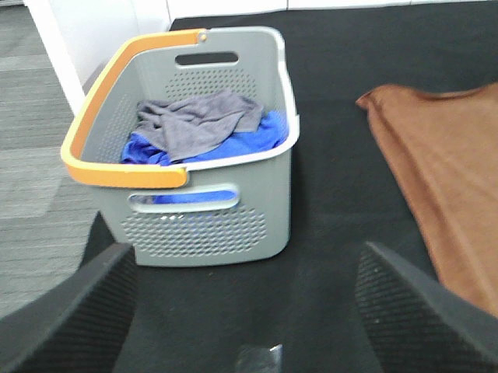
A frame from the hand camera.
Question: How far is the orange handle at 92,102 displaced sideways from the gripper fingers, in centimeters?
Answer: left 19.5

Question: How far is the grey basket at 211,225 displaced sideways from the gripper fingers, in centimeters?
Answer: left 3.8

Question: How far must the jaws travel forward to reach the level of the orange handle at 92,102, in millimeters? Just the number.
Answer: 403

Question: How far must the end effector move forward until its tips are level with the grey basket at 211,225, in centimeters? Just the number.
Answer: 29.8

